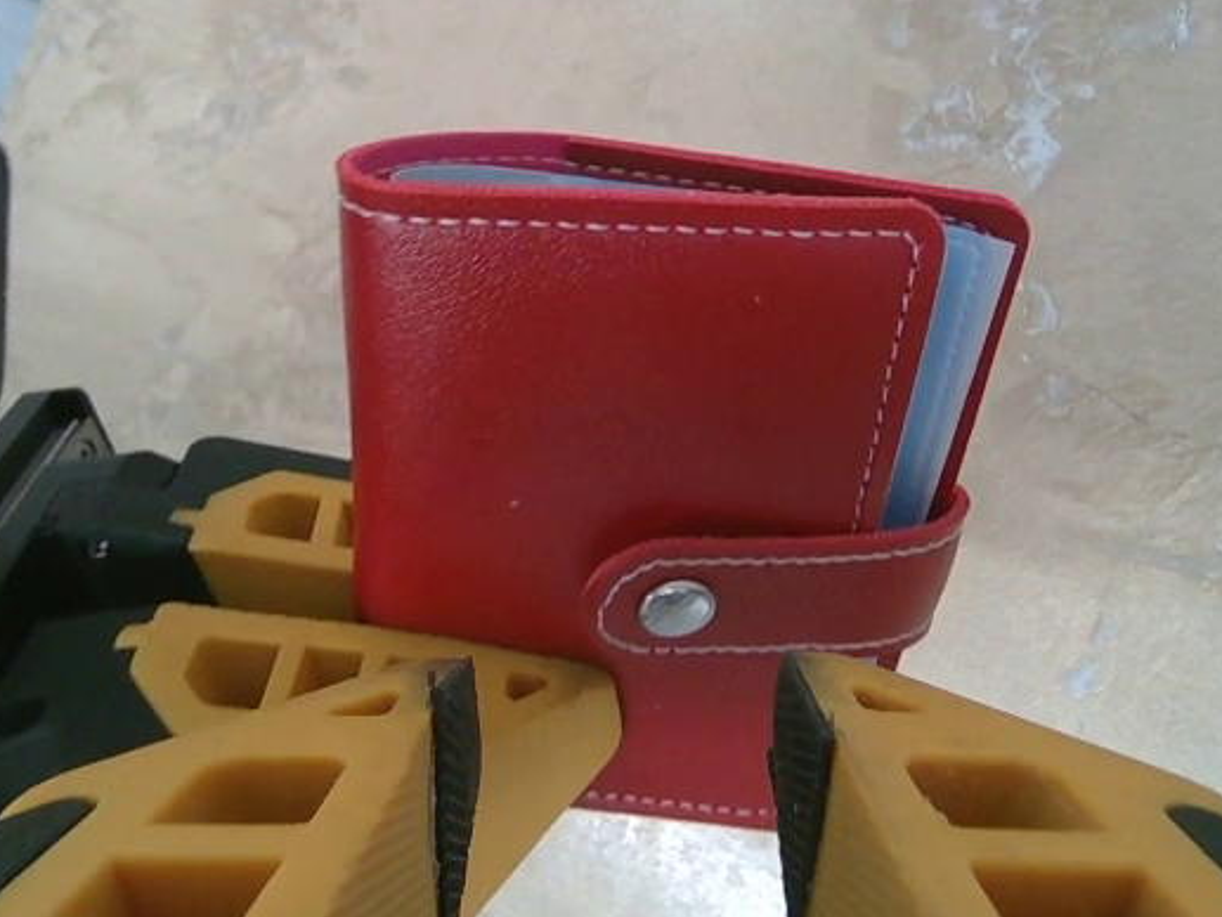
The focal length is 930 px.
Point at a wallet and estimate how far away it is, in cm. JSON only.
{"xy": [634, 358], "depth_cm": 10.2}
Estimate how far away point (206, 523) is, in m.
0.137
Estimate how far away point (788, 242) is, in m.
0.095
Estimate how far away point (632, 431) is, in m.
0.107
